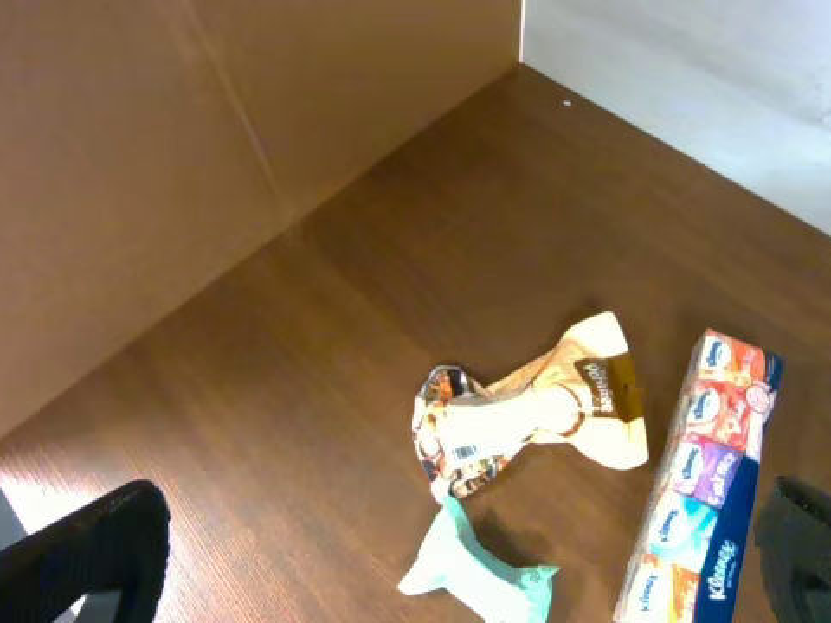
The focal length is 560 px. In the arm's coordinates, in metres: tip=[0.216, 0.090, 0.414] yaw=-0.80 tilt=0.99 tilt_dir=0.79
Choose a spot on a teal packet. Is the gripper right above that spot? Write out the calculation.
Teal packet: pixel (504, 590)
Spot straight below the gripper: (491, 618)
Error right in the image: about 0.010 m
Error up in the image: about 0.017 m
Image right, in the arm's axes = (cos(yaw), sin(yaw)) = (cos(-0.80), sin(-0.80)) = (0.697, -0.717)
Image up, in the arm's axes = (-sin(yaw), cos(yaw)) = (0.717, 0.697)
Move = error right * image right + error up * image up = 0.010 * (0.697, -0.717) + 0.017 * (0.717, 0.697) = (0.019, 0.005) m
New position = tip + move = (0.216, 0.090) + (0.019, 0.005) = (0.235, 0.095) m
Length of the move = sqrt(0.019^2 + 0.005^2) = 0.01965 m
Lined up (within 0.02 m)? 0.01965 < 0.02, so yes
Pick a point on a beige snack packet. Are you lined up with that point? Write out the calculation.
Beige snack packet: pixel (565, 400)
Spot straight below the gripper: (491, 618)
Error right in the image: about 0.067 m
Error up in the image: about 0.176 m
Image right, in the arm's axes = (cos(yaw), sin(yaw)) = (cos(-0.80), sin(-0.80)) = (0.697, -0.717)
Image up, in the arm's axes = (-sin(yaw), cos(yaw)) = (0.717, 0.697)
Move = error right * image right + error up * image up = 0.067 * (0.697, -0.717) + 0.176 * (0.717, 0.697) = (0.173, 0.075) m
New position = tip + move = (0.216, 0.090) + (0.173, 0.075) = (0.389, 0.165) m
Length of the move = sqrt(0.173^2 + 0.075^2) = 0.189 m
Lined up (within 0.02 m)? 0.189 >= 0.02, so no
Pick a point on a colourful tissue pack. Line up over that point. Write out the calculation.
Colourful tissue pack: pixel (693, 537)
Spot straight below the gripper: (491, 618)
Error right in the image: about 0.158 m
Error up in the image: about 0.055 m
Image right, in the arm's axes = (cos(yaw), sin(yaw)) = (cos(-0.80), sin(-0.80)) = (0.697, -0.717)
Image up, in the arm's axes = (-sin(yaw), cos(yaw)) = (0.717, 0.697)
Move = error right * image right + error up * image up = 0.158 * (0.697, -0.717) + 0.055 * (0.717, 0.697) = (0.150, -0.075) m
New position = tip + move = (0.216, 0.090) + (0.150, -0.075) = (0.366, 0.015) m
Length of the move = sqrt(0.150^2 + (-0.075)^2) = 0.168 m
Lined up before moving (within 0.02 m)? 0.168 >= 0.02, so no
